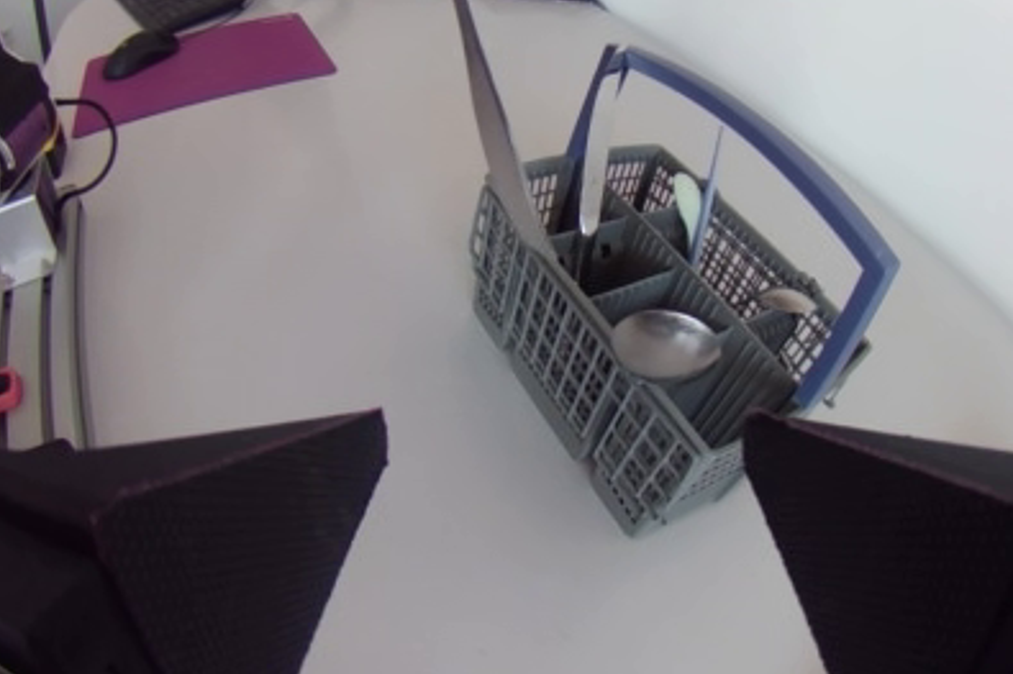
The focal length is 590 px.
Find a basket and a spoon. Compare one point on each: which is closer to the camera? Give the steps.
Basket: at (655, 434), depth ≈ 27.1 cm
Spoon: at (665, 344), depth ≈ 22.7 cm
Comparison: 22.7 < 27.1
Closer to the camera: spoon
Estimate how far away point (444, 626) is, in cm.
26.6
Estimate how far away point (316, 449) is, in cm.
7.9
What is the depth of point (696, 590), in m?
0.308
